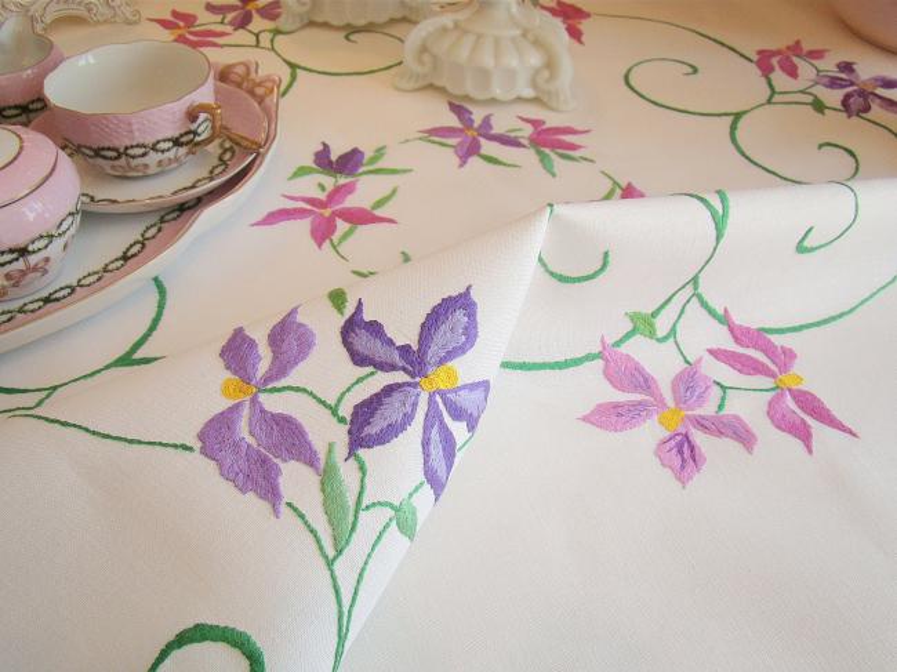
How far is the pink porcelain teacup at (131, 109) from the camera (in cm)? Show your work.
Opposite edges: (47, 108), (218, 109)
True size: about 10.4 cm
Apparent size = sqrt((218 - 47)^2 + (109 - 108)^2) = 171 px
Focal length: about 700 px
Distance from the camera = focal length * true size / apparent size = 700 * 10.4 / 171 = 42.6 cm
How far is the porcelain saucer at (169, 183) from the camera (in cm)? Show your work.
Opposite edges: (74, 163), (274, 124)
True size: about 12.5 cm
Apparent size = sqrt((274 - 74)^2 + (163 - 124)^2) = 204 px
Distance from the camera = focal length * true size / apparent size = 700 * 12.5 / 204 = 42.9 cm
